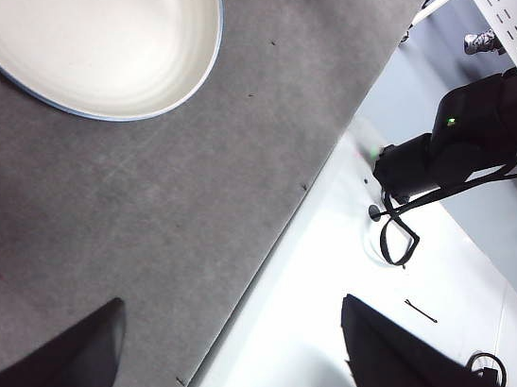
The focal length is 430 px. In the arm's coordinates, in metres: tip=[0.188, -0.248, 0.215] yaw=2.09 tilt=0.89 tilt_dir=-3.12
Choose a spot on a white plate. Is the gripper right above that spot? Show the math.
White plate: at (121, 49)
Going straight down, the gripper lands at: (82, 352)
Gap right in the picture ≈ -0.003 m
Gap up in the picture ≈ 0.236 m
Picture right, in the arm's axes = (cos(yaw), sin(yaw)) = (cos(2.09), sin(2.09)) = (-0.496, 0.868)
Picture up, in the arm's axes = (-sin(yaw), cos(yaw)) = (-0.868, -0.496)
Move = gap right * picture right + gap up * picture up = -0.003 * (-0.496, 0.868) + 0.236 * (-0.868, -0.496) = (-0.203, -0.120) m
Goal = tip + move = (0.188, -0.248) + (-0.203, -0.120) = (-0.015, -0.368) m
Length of the move = sqrt((-0.203)^2 + (-0.120)^2) = 0.236 m
Lined up (within 0.02 m)? 0.236 >= 0.02, so no
